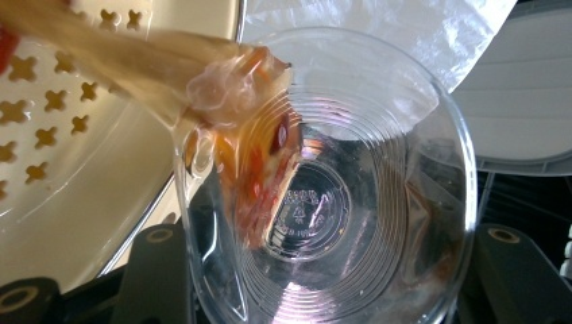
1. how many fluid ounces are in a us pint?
there are 16 us fluid ounces in a us pint.
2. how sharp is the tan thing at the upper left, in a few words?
pretty blurry
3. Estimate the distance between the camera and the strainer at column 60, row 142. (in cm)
9.1
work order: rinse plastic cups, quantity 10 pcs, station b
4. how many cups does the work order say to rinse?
the work order says to rinse 10 pcs.
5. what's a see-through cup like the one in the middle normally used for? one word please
drinking
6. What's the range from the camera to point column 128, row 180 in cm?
10.7
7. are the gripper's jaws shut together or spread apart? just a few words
spread apart
